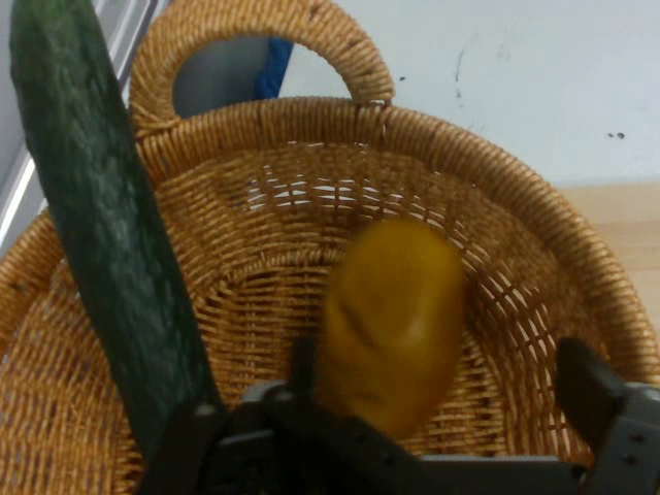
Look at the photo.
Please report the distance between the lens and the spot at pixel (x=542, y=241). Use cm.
Approximately 22.8 centimeters.
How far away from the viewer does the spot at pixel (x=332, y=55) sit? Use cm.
Approximately 22.7 centimeters.
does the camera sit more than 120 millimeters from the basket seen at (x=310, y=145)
Yes.
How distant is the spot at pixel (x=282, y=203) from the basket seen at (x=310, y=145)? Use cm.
Approximately 3.9 centimeters.
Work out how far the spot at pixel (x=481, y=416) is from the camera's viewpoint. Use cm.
Approximately 26.5 centimeters.
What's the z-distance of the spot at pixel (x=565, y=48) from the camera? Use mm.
Approximately 342 millimeters.
